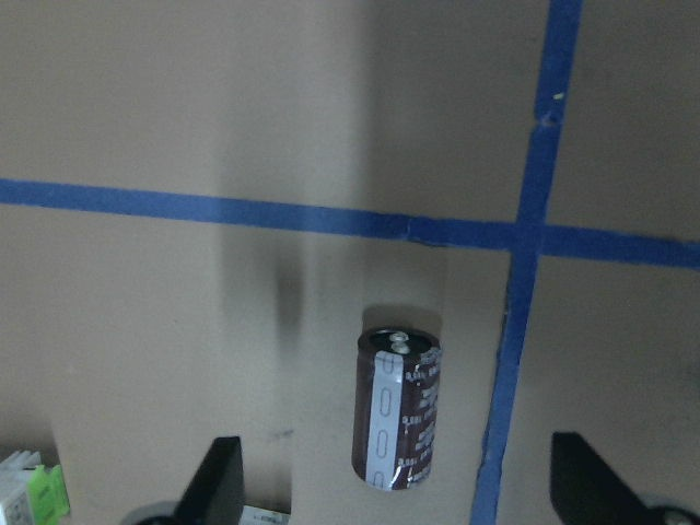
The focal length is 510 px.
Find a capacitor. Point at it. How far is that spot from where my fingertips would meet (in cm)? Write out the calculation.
Where the fingertips would meet: at (392, 445), depth ≈ 16.0 cm
Capacitor: at (398, 407), depth ≈ 16.8 cm
Forward = object depth − fingertip depth = 16.8 − 16.0 = 0.8 cm
Right of the fingertips ≈ 0.3 cm
Down from the fingertips ≈ -1.0 cm
Total distance = √(forward² + right² + down²) = √(0.8² + 0.3² + (-1.0)²) = 1.3 cm
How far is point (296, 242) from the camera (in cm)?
18.9
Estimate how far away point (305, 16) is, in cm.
17.0
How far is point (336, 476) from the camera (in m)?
0.212
